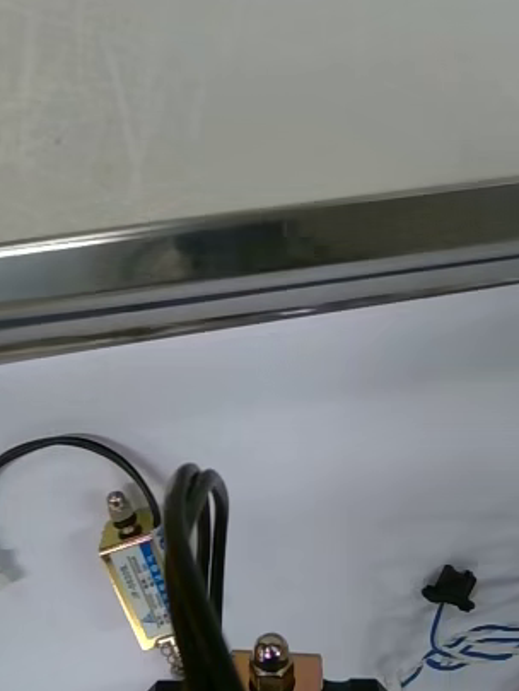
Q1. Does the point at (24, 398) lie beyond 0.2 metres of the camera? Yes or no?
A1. No

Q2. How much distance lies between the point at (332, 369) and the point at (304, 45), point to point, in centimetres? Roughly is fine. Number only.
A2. 7

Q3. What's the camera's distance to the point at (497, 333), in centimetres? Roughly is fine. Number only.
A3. 16

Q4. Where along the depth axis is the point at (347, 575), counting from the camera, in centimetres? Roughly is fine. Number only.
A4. 18

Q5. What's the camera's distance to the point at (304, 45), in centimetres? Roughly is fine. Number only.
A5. 15

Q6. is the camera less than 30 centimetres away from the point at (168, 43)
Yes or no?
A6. Yes

